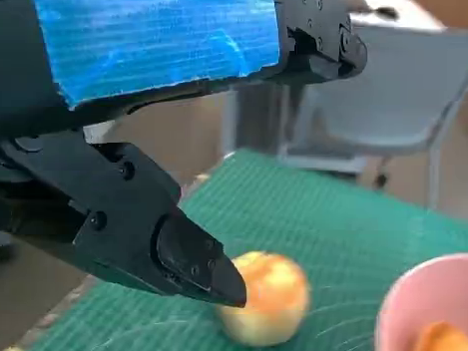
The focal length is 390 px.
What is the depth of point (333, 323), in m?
0.34
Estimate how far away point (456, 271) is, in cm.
29.6
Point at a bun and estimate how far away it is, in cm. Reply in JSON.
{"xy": [263, 299], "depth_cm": 30.0}
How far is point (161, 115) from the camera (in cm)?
200.8
